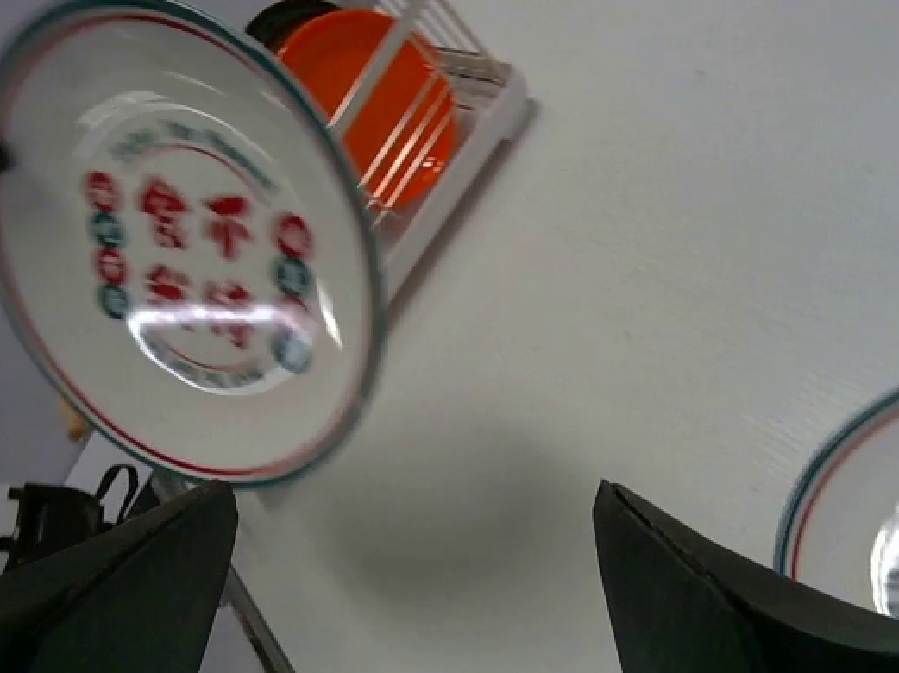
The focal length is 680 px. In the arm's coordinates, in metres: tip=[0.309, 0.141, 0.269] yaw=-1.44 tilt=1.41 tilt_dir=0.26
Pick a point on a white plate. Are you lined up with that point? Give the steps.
White plate: pixel (180, 252)
Going straight down, the gripper lands at: (748, 644)
Offset right in the picture ~ -0.133 m
Offset up in the picture ~ 0.138 m
Picture right, in the arm's axes = (cos(yaw), sin(yaw)) = (cos(-1.44), sin(-1.44)) = (0.130, -0.991)
Picture up, in the arm's axes = (-sin(yaw), cos(yaw)) = (0.991, 0.130)
Move = offset right * picture right + offset up * picture up = -0.133 * (0.130, -0.991) + 0.138 * (0.991, 0.130) = (0.119, 0.150) m
Target = tip + move = (0.309, 0.141) + (0.119, 0.150) = (0.428, 0.291) m
Distance to move = sqrt(0.119**2 + 0.150**2) = 0.191 m
Lined up (within 0.02 m)? 0.191 >= 0.02, so no
